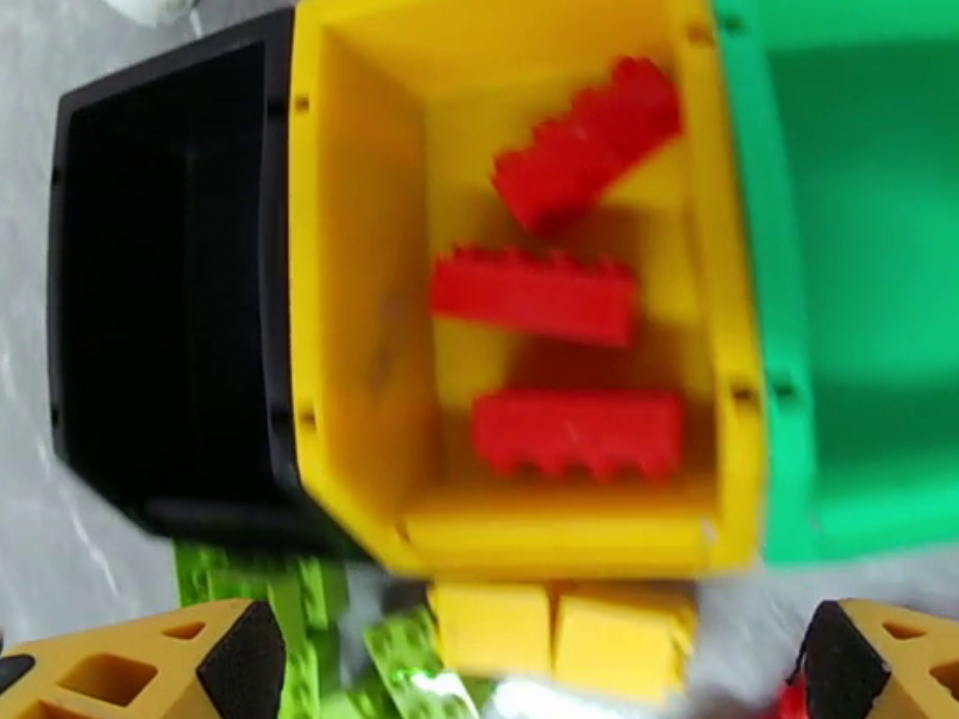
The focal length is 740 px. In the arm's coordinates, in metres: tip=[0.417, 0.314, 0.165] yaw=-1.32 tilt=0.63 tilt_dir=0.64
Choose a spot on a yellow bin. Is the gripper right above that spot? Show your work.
Yellow bin: pixel (343, 270)
Going straight down, the gripper lands at: (660, 489)
Gap right in the image ≈ -0.085 m
Gap up in the image ≈ 0.065 m
Image right, in the arm's axes = (cos(yaw), sin(yaw)) = (cos(-1.32), sin(-1.32)) = (0.248, -0.969)
Image up, in the arm's axes = (-sin(yaw), cos(yaw)) = (0.969, 0.248)
Move = gap right × image right + gap up × image up = -0.085 × (0.248, -0.969) + 0.065 × (0.969, 0.248) = (0.042, 0.098) m
Goal = tip + move = (0.417, 0.314) + (0.042, 0.098) = (0.459, 0.412) m
Length of the move = √(0.042² + 0.098²) = 0.107 m
Lined up (within 0.02 m)? 0.107 ≥ 0.02, so no
